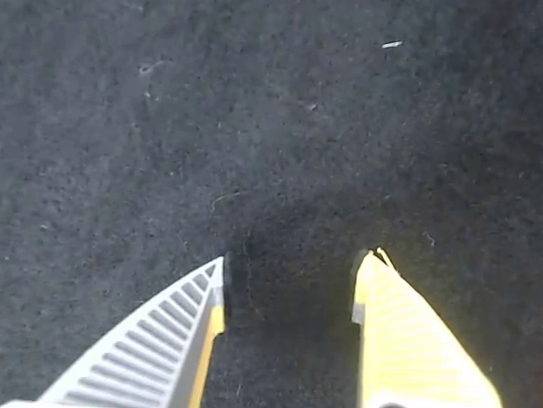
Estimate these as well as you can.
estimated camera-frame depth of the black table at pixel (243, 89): 12.0cm
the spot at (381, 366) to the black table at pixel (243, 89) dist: 7.5cm
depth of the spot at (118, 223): 12.7cm
